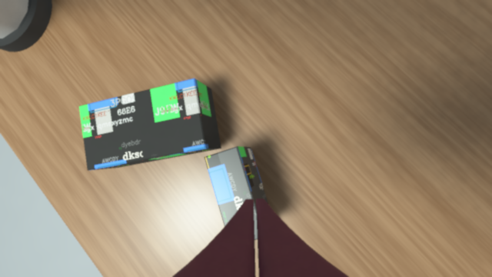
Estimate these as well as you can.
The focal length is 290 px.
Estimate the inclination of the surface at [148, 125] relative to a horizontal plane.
0°
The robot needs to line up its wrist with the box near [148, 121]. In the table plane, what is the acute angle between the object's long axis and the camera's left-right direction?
10°
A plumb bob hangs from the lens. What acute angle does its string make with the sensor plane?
78°
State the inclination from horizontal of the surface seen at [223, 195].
0°
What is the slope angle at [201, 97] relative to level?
89°
